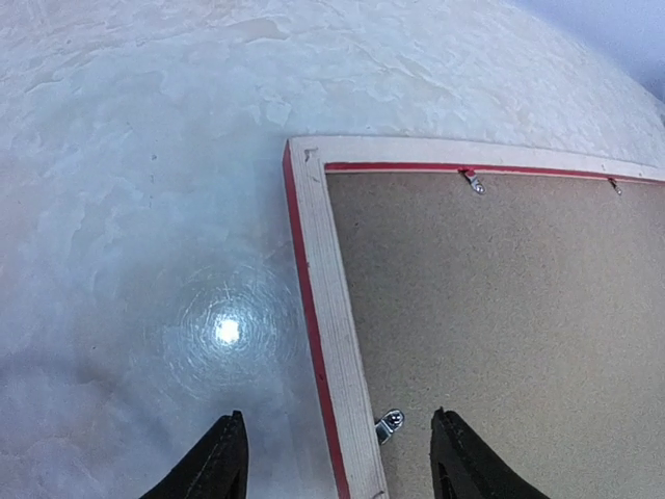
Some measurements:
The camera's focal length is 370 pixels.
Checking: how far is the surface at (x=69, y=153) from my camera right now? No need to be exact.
15cm
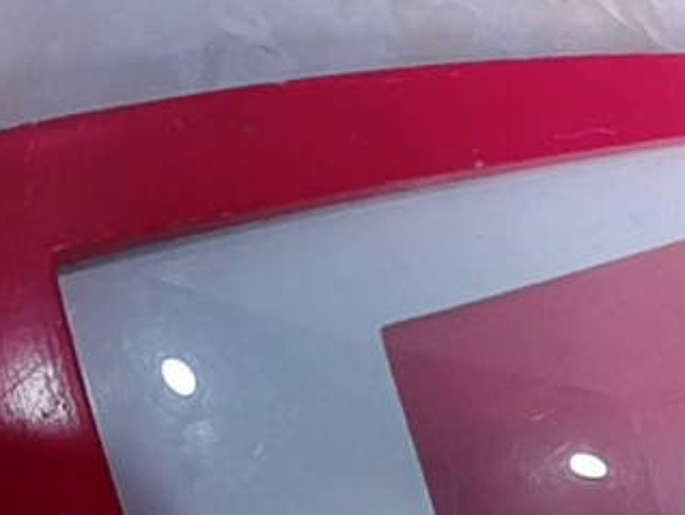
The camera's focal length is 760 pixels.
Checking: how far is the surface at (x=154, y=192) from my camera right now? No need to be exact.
11cm
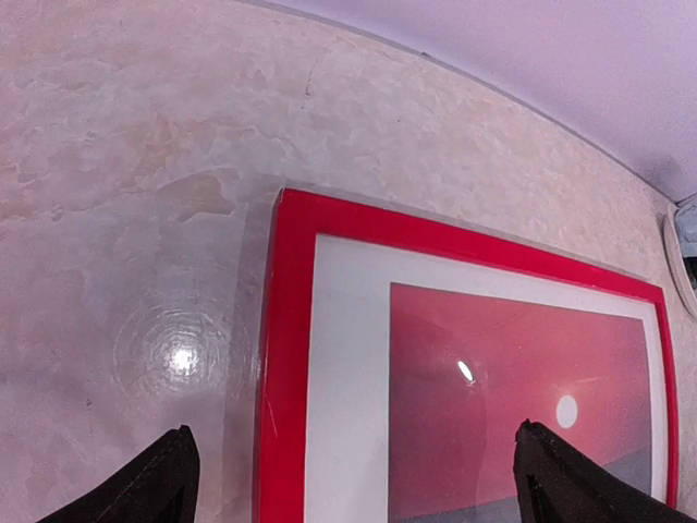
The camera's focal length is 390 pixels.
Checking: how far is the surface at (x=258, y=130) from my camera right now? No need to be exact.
23cm
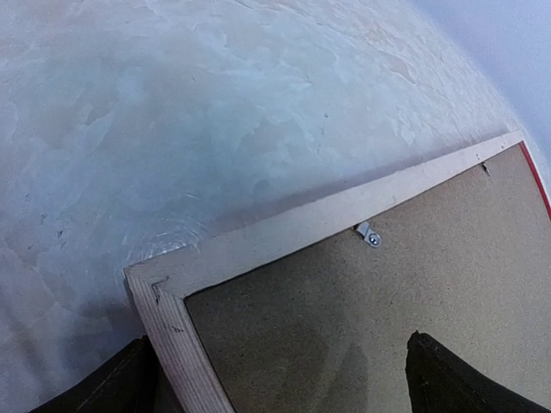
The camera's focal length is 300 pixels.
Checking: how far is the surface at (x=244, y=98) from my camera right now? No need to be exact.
15cm
